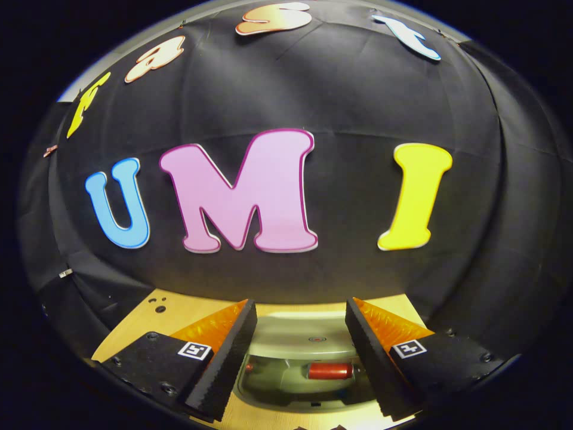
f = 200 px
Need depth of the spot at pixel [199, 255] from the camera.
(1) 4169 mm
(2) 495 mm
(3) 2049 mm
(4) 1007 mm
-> (2)
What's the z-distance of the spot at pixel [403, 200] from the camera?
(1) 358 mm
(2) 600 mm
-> (1)
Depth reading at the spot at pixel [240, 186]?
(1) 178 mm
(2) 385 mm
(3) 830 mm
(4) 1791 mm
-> (2)
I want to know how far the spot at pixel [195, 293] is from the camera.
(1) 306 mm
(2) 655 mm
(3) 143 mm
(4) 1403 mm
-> (2)
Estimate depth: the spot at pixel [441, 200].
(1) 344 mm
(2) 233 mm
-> (1)
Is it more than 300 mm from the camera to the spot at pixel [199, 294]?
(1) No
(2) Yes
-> (2)
